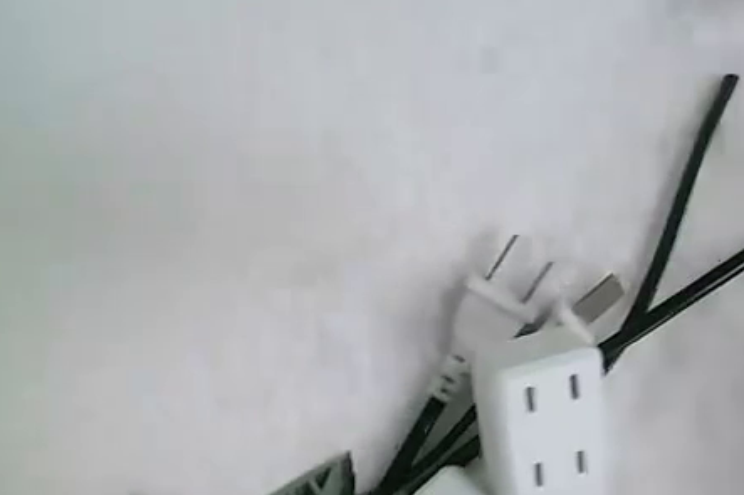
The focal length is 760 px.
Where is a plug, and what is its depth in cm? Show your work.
Pixel: (538, 383)
Opposite edges: (481, 433), (603, 428)
Apparent span = √((603 − 481)² + (433 − 428)²) = 122 px
Real span ≈ 3.2 cm
Distance from the camera = focal length × real span / apparent span = 760 × 3.2 / 122 = 19.9 cm
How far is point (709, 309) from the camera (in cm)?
22.3
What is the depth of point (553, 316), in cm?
22.2
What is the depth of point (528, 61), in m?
0.217
